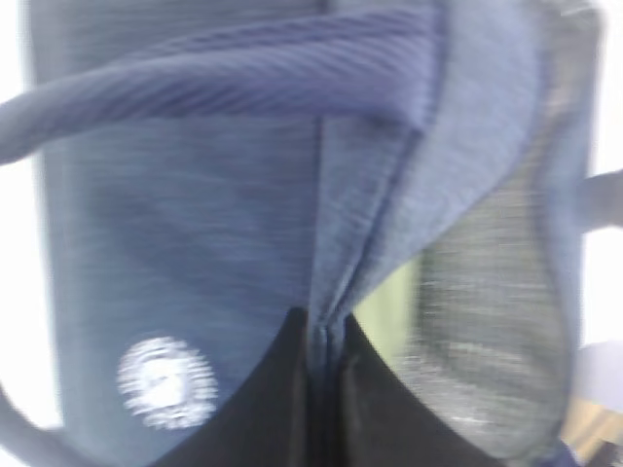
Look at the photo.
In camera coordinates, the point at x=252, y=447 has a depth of 6.5 centimeters.
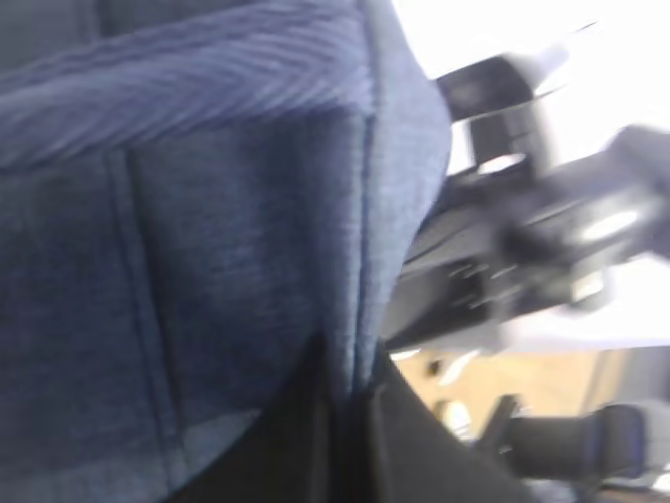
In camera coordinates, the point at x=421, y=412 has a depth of 8.3 centimeters.
